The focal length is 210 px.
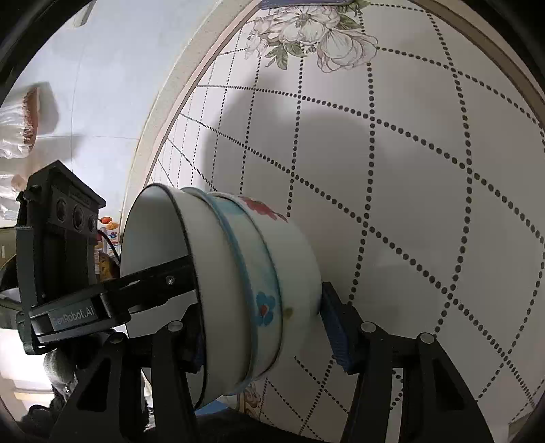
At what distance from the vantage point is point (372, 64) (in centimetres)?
8.9

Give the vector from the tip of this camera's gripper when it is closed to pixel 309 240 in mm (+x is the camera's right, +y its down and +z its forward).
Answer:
(23, -31, 5)

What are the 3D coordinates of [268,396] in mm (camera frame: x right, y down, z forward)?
(-3, 169, 167)

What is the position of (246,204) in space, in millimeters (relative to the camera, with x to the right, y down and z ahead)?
(-11, -11, 88)

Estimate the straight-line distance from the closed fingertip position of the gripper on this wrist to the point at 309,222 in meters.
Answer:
0.049

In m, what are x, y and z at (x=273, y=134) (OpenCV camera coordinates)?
(0.002, -0.076, 0.153)

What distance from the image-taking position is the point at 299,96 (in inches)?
5.21

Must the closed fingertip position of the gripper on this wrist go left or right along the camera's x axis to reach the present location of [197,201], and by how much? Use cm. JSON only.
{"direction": "left", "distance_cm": 2.9}

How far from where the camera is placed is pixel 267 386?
0.168m

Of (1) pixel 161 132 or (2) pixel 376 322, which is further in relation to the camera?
(1) pixel 161 132

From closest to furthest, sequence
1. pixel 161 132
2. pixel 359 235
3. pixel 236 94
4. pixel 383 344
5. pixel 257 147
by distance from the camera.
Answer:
pixel 383 344 < pixel 359 235 < pixel 257 147 < pixel 236 94 < pixel 161 132

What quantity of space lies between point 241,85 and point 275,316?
21.7 centimetres

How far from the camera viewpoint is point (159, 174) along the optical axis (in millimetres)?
382

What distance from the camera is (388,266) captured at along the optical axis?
3.83 inches

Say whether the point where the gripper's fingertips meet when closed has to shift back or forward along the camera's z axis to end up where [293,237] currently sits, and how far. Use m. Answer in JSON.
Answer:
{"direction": "back", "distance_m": 0.032}

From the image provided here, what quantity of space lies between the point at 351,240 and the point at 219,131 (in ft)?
0.605

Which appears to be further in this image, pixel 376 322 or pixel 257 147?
pixel 257 147

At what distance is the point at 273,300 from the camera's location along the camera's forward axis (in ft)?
0.240

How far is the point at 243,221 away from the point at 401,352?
0.270 ft

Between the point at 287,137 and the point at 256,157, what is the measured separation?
3.5cm

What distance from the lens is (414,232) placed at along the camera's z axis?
0.087 m

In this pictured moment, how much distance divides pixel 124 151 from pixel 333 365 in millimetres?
576

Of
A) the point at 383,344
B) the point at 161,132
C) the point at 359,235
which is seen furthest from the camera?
the point at 161,132

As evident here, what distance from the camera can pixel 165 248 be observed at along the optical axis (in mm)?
127

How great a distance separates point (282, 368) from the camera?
153mm

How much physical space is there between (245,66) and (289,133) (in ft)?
0.407

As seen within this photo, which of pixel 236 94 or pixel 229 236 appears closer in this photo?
pixel 229 236
